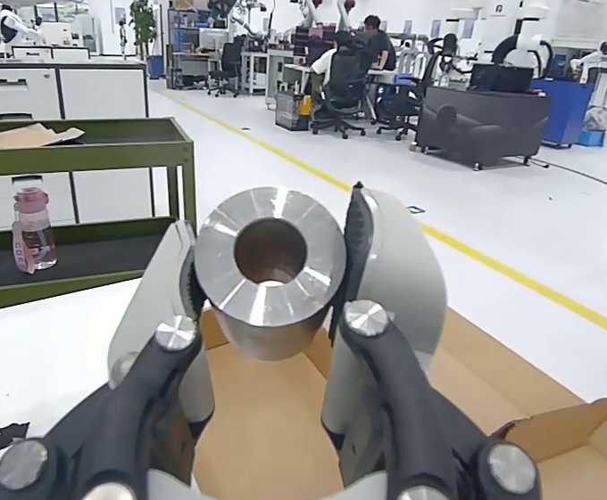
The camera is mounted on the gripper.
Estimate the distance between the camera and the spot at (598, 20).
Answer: approximately 483 cm
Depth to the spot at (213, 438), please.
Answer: approximately 47 cm
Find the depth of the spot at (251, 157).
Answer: approximately 332 cm
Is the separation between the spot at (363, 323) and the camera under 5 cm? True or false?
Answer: false
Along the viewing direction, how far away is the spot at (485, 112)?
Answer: approximately 311 cm
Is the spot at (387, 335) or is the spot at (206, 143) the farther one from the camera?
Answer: the spot at (206, 143)
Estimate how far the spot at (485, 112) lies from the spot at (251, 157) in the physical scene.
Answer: approximately 180 cm
